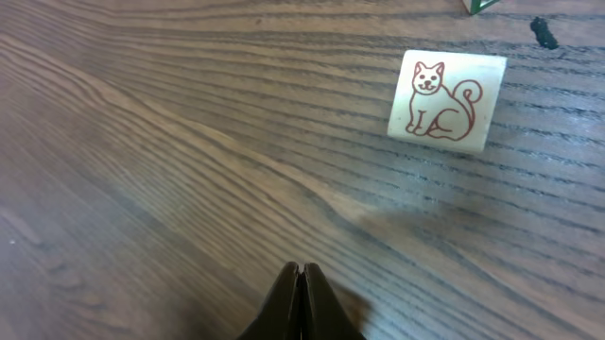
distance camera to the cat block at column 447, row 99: 9.6 cm
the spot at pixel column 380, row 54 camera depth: 13.6 cm
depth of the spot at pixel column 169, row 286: 20.4 cm
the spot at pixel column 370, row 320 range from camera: 14.2 cm
